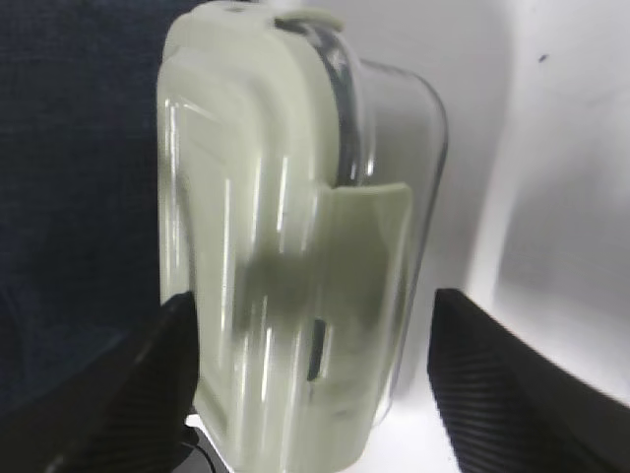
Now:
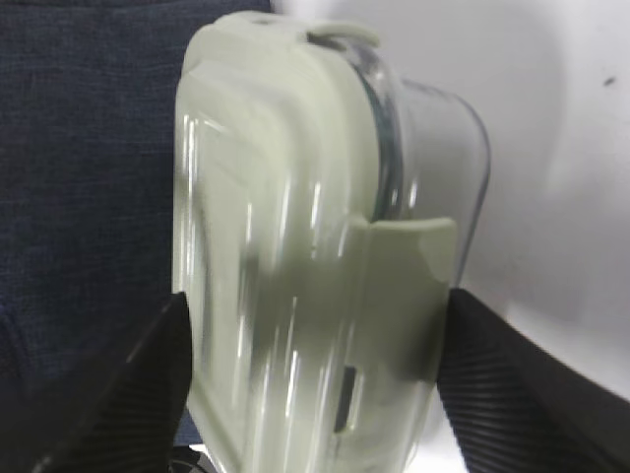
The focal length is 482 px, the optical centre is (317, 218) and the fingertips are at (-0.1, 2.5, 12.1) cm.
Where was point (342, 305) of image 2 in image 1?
[313, 263]
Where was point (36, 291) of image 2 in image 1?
[31, 271]
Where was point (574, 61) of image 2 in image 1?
[514, 41]
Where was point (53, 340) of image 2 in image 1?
[50, 316]
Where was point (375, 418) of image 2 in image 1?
[345, 365]
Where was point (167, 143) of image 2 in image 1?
[150, 127]
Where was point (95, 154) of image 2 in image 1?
[82, 140]
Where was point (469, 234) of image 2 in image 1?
[430, 201]
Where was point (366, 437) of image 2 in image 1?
[338, 383]
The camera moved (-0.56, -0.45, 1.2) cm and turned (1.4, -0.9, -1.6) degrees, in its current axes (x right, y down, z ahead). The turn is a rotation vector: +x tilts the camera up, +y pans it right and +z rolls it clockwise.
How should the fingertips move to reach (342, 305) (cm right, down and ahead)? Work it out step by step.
Match in image 1: (313, 263)
Lens distortion: small
With the camera's turn undone = (313, 263) rotated by (-1.4, 0.9, 1.6) degrees = (319, 275)
Parallax in y = 275 - 305 = -30 px
Pixels from centre = 275 - 218 = 57 px
Depth = (focal length * move down - pixels from centre * move ahead) / parallax = (482 * (-0.45) - 57 * 1.2) / (-30) = (-216.9 - 68.4) / (-30) = -285.3 / (-30) = 9.5 cm
Right of the camera = (x - centre x) * depth / focal length = (342 - 317) * 9.5 / 482 = 0.5 cm
Down from the camera = (y - centre y) * depth / focal length = (305 - 218) * 9.5 / 482 = 1.7 cm
From the fingertips = (right, down, depth) - fingertips = (0.5, 1.7, 9.5) - (-0.1, 2.5, 12.1) = (0.6, -0.8, -2.6) cm
Between the fingers? no
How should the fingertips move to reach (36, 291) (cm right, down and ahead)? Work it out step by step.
Match in image 1: (31, 271)
Lens distortion: small
With the camera's turn undone = (31, 271) rotated by (-1.4, 0.9, 1.6) degrees = (39, 275)
Parallax in y = 275 - 291 = -16 px
Pixels from centre = 275 - 218 = 57 px
Depth = (focal length * move down - pixels from centre * move ahead) / parallax = (482 * (-0.45) - 57 * 1.2) / (-16) = (-216.9 - 68.4) / (-16) = -285.3 / (-16) = 17.8 cm
Right of the camera: about -10.2 cm
Down from the camera: about 2.6 cm
From the fingertips = (right, down, depth) - fingertips = (-10.2, 2.6, 17.8) - (-0.1, 2.5, 12.1) = (-10.1, 0.1, 5.7) cm
Between the fingers? no
